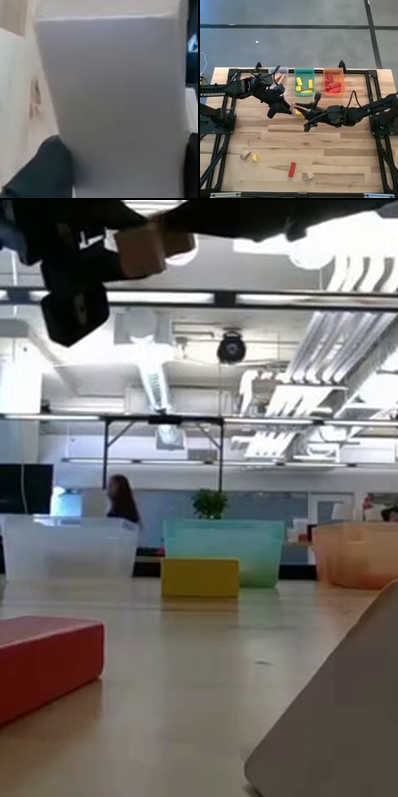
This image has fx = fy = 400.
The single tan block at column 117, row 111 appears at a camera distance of 91 mm.
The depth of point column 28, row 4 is 491 mm.
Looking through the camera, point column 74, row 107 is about 93 mm away.
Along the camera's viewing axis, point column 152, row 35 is 80 mm out.
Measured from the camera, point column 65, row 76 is 89 mm away.
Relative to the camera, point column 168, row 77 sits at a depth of 84 mm.
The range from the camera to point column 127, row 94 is 88 mm.
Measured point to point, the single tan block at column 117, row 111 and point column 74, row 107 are 10 mm apart.
